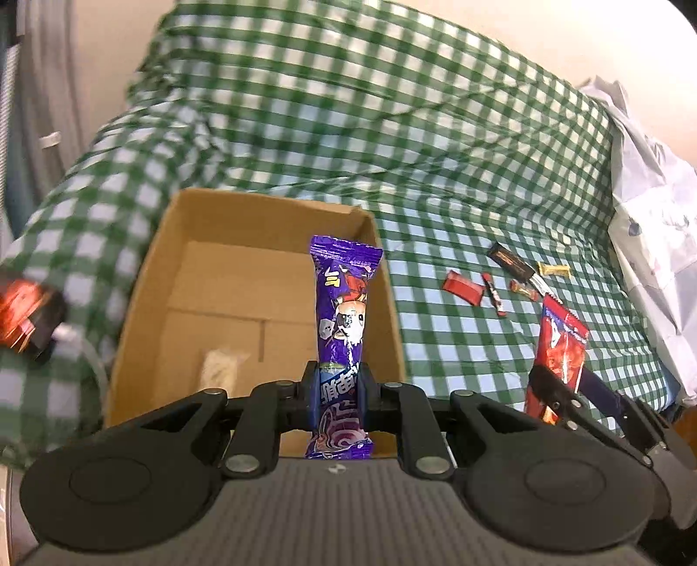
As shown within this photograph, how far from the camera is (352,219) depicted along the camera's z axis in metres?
0.461

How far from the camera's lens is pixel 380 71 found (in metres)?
0.545

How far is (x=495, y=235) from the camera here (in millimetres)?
728

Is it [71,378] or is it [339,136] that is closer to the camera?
[71,378]

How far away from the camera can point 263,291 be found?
0.452m

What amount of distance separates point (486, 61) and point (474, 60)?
3.2 cm

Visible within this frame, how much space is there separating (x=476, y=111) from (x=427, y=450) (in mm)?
758

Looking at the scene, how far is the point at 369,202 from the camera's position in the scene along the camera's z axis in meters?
0.681

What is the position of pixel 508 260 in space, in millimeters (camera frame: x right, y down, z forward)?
(377, -67, 652)

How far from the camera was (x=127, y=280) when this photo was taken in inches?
12.40

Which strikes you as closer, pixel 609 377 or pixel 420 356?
pixel 420 356

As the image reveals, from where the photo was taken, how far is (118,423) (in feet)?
0.728

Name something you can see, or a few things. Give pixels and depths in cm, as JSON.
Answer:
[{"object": "purple candy bar", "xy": [341, 314], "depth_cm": 14.4}, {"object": "open cardboard box", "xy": [243, 227], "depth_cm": 46.0}]

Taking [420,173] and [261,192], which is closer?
[261,192]

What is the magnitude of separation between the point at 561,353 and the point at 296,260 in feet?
1.299

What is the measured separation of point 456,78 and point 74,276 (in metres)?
0.756

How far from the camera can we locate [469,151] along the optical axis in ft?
2.160

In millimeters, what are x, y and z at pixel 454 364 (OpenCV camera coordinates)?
(181, 117, 480)
